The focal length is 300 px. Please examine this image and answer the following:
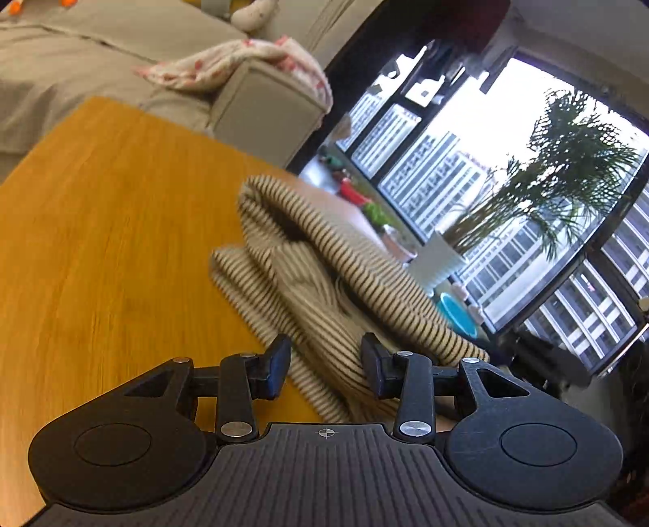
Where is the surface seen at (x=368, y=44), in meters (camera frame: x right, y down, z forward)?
(0.173, -0.919, 0.992)

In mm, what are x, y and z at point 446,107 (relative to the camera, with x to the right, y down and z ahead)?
(1168, -1558, 2486)

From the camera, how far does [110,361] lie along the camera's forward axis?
122 millimetres

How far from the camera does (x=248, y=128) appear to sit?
2.198 ft

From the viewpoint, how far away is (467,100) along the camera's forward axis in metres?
2.284

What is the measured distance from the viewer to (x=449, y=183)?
247.2cm

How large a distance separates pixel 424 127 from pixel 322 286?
3.061m

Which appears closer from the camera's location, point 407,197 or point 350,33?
point 350,33

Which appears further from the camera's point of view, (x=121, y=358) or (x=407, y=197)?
(x=407, y=197)

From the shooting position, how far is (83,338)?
11.8 cm

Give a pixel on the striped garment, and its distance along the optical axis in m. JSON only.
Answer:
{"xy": [324, 284], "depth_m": 0.157}

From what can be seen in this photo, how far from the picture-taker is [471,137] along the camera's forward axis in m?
2.268

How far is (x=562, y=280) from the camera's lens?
1565 mm

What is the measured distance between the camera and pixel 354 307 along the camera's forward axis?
153mm

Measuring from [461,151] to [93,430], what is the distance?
111.98 inches

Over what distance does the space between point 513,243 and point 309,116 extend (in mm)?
1861

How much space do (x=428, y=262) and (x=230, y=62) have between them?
1.663m

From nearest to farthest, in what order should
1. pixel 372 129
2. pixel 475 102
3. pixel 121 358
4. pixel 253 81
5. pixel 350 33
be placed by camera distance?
pixel 121 358 < pixel 253 81 < pixel 350 33 < pixel 475 102 < pixel 372 129
